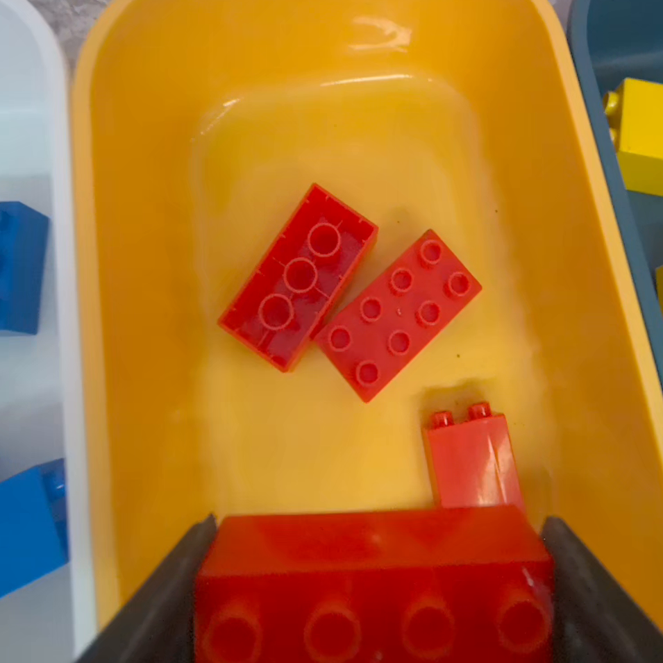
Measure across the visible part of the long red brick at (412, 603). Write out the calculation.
True span ≈ 6.0 cm
Opposite edges: (195, 603), (552, 603)
Span in pixels = 552 - 195 = 357 px
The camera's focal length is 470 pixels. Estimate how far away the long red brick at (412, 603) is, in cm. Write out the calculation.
Distance = focal length · true span / span in pixels = 470 · 6.0 / 357 = 7.9 cm
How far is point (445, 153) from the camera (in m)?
0.22
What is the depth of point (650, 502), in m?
0.14
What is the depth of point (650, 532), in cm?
14.1
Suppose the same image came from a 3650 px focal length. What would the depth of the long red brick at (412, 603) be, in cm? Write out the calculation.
Distance = focal length · true span / span in pixels = 3650 · 6.0 / 357 = 61.3 cm
